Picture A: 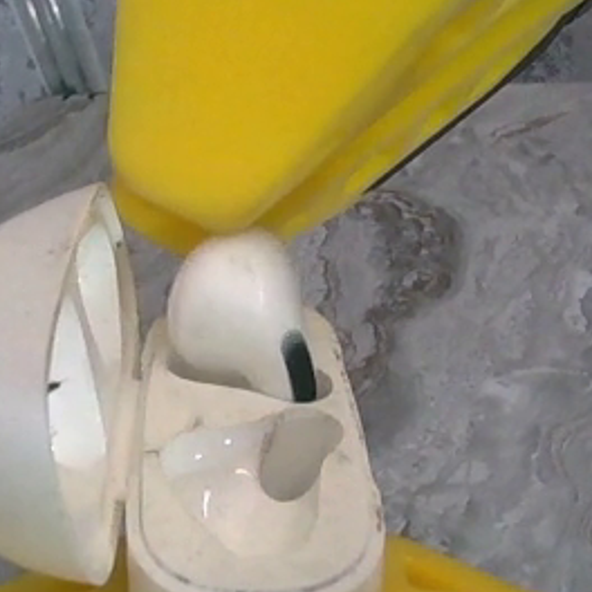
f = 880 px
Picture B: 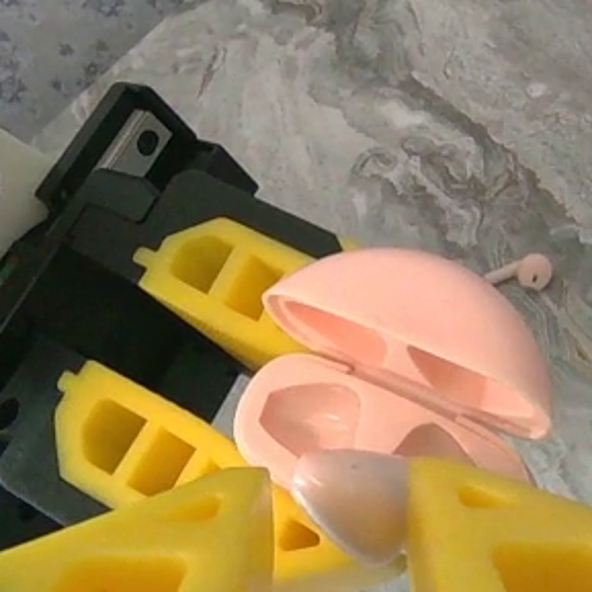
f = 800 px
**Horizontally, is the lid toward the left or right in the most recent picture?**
right

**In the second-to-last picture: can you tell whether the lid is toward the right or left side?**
left

